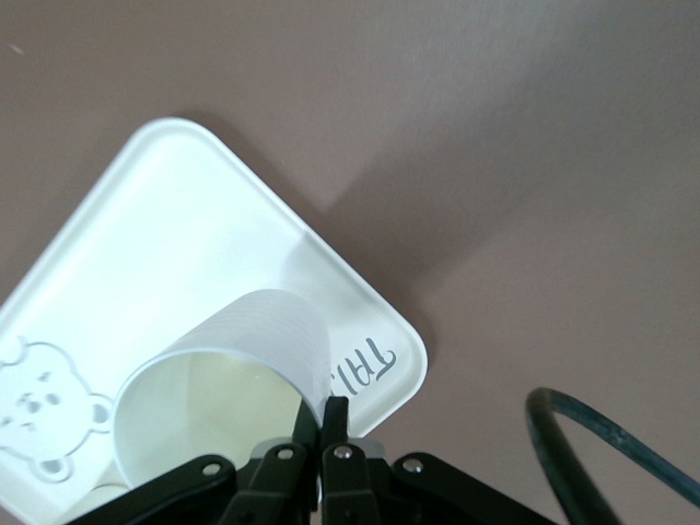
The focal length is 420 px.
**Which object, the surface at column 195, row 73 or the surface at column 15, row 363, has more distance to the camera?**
the surface at column 15, row 363

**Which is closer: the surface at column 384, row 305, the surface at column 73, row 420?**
the surface at column 384, row 305

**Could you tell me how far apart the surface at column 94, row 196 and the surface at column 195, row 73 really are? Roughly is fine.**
approx. 9 cm

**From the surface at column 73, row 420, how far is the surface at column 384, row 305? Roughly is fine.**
approx. 24 cm

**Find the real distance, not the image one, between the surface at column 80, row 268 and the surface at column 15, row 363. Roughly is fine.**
approx. 9 cm

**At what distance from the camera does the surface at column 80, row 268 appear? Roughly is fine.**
approx. 27 cm

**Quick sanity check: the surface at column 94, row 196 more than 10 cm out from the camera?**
yes

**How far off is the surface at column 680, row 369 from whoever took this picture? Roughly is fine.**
approx. 26 cm

